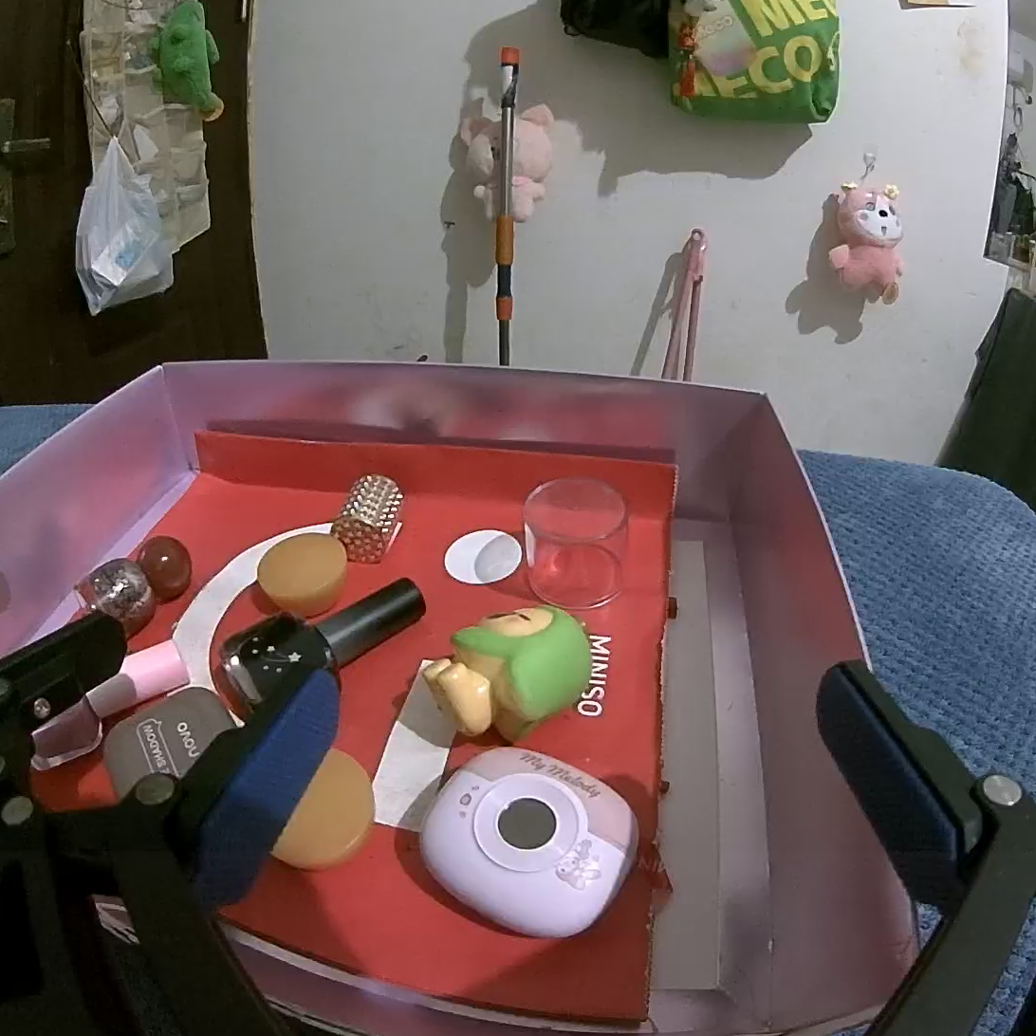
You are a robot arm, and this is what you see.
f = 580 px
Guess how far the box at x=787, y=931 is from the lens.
Roughly 10.8 cm from the viewpoint.

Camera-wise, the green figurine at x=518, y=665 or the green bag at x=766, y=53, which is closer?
Going with the green figurine.

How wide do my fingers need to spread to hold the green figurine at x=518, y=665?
Probably around 3.2 cm.

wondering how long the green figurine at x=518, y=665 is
That's around 4.5 cm.

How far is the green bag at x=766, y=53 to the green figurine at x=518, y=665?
107.9 cm or so.

